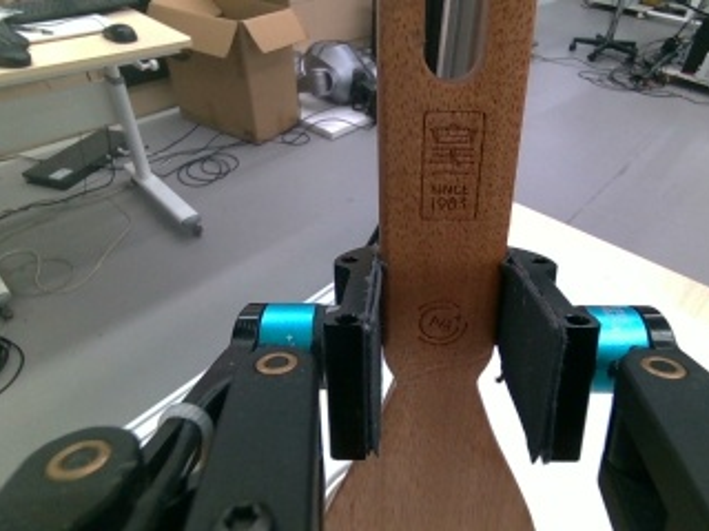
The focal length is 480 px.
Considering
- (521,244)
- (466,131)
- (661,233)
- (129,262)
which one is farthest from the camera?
(661,233)

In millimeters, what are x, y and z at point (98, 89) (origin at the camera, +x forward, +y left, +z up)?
(1684, 856, 593)

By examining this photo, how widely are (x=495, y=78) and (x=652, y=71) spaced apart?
380.9 cm

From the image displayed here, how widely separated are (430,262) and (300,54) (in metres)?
2.749

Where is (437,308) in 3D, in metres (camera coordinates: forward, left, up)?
(0.091, -0.016, -0.008)

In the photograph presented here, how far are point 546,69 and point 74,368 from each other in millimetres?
3238

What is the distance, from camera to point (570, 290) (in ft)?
1.910

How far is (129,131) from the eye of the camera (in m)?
1.776

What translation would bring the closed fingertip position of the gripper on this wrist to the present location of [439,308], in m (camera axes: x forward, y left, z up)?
(-0.022, 0.003, -0.001)

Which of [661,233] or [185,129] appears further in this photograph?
[185,129]

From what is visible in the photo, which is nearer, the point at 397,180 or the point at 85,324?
the point at 397,180

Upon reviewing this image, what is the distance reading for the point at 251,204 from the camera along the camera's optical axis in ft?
6.187

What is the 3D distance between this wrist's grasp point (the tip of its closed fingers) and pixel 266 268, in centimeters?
151.3

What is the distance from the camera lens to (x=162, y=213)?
1836mm

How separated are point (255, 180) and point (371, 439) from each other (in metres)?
2.022

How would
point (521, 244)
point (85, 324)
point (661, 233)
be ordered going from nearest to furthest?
point (521, 244), point (85, 324), point (661, 233)

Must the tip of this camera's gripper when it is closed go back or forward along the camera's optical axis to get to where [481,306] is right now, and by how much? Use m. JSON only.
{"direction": "back", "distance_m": 0.021}

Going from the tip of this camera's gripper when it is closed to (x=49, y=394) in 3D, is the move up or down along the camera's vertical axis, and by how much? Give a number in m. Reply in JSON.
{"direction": "down", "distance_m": 0.309}

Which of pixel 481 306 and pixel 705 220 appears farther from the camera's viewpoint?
pixel 705 220

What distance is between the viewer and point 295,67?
2512 mm

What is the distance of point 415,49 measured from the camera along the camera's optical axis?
8.0 cm

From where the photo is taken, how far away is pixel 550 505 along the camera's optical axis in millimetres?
379

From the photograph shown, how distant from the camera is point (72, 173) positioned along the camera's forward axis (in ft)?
6.491

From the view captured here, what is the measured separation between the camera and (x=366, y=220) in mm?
1803

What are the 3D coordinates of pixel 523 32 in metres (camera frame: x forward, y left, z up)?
(0.078, -0.028, 0.039)

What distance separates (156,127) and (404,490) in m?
2.600

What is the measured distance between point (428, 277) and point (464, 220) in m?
0.012
